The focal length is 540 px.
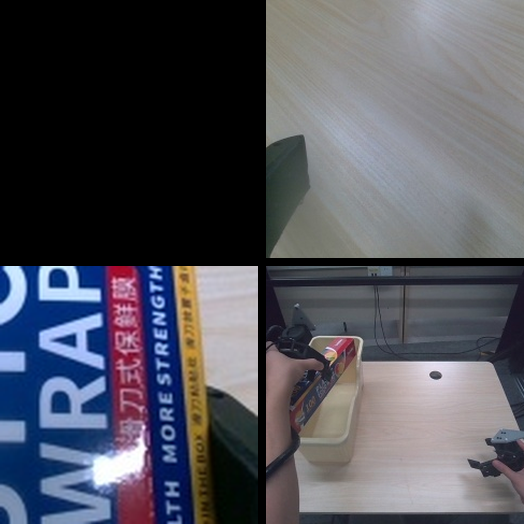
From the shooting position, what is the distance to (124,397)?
89 millimetres

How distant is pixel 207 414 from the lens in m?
0.096

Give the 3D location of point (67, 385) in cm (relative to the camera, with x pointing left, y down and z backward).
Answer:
(1.0, -0.2, -8.7)

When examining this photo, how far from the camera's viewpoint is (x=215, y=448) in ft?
0.302

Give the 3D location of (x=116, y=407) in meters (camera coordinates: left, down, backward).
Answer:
(0.002, 0.002, -0.088)

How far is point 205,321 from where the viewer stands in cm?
43.0

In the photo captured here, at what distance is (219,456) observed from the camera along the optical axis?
9.0 cm

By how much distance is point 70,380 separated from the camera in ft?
0.286

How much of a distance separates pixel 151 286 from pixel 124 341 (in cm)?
1.1

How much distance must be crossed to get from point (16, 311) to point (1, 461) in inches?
1.00

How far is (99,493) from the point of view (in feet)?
0.275

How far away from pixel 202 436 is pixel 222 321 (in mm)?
354

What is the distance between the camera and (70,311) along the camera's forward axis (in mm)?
90

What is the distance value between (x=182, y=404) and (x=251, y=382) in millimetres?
358

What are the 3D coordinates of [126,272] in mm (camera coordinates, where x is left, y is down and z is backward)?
(1, -21, -95)

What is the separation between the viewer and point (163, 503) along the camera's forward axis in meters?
0.086

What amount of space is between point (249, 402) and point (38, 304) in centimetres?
36.5
